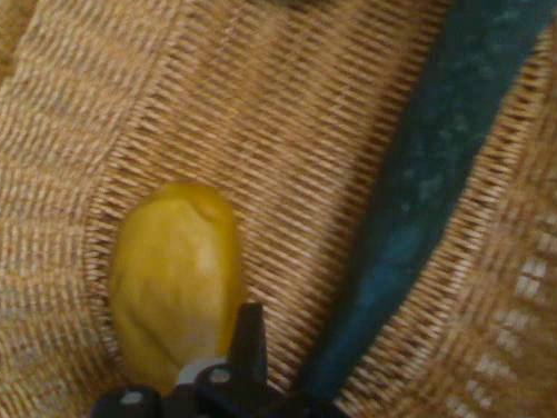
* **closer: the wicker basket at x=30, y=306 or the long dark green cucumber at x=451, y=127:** The long dark green cucumber
